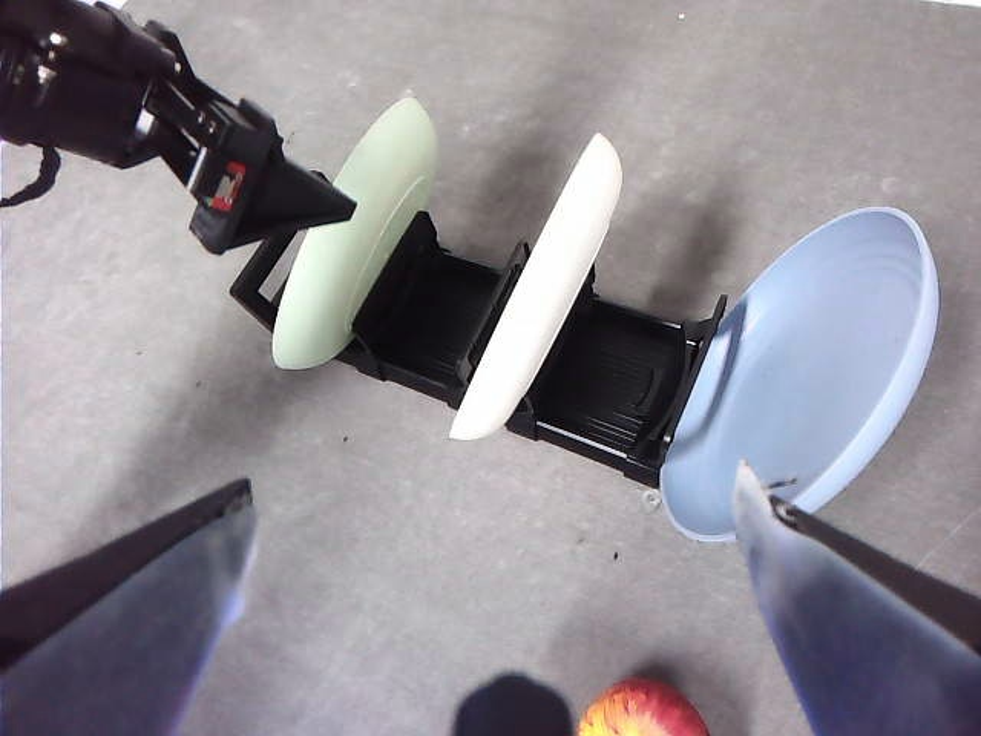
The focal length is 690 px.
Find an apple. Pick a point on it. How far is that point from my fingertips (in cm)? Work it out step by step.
Where the fingertips would meet: pixel (502, 499), depth ~ 13.4 cm
Apple: pixel (644, 713), depth ~ 34.9 cm
Forward = object depth - fingertip depth = 34.9 - 13.4 = 21.5 cm
Right of the fingertips ~ 7.1 cm
Down from the fingertips ~ 14.9 cm
Distance = sqrt(forward**2 + right**2 + down**2) = sqrt(21.5**2 + 7.1**2 + 14.9**2) = 27.1 cm
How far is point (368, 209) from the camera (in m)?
0.41
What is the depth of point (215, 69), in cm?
74.3
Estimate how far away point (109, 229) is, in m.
0.67
